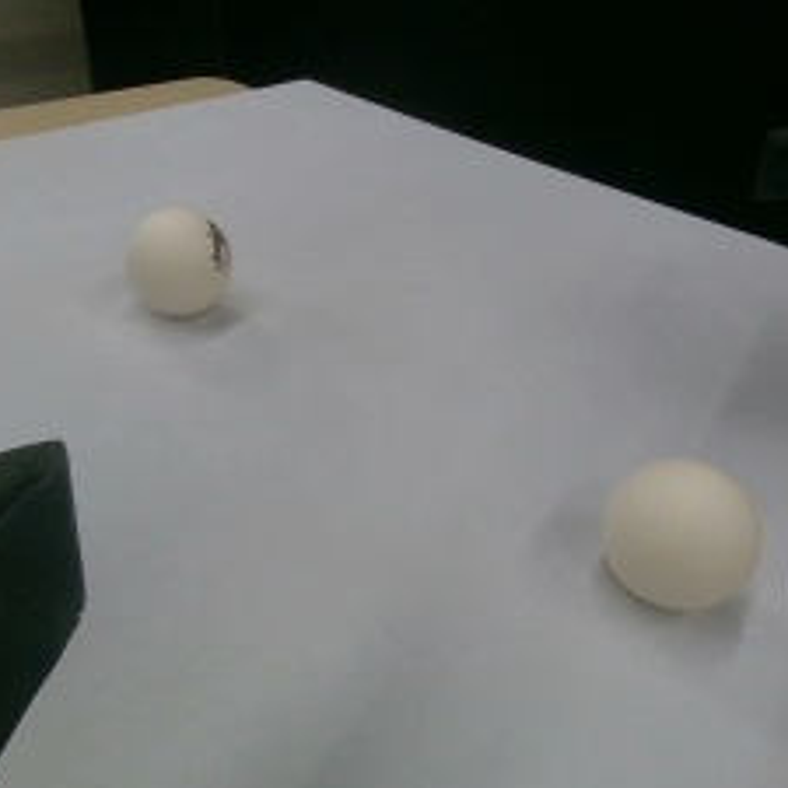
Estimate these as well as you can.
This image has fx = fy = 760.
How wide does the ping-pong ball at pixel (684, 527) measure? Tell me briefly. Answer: To grasp the ping-pong ball at pixel (684, 527), the gripper must open about 0.037 metres.
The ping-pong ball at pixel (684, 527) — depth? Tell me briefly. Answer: Looking through the camera, the ping-pong ball at pixel (684, 527) is about 0.188 metres away.
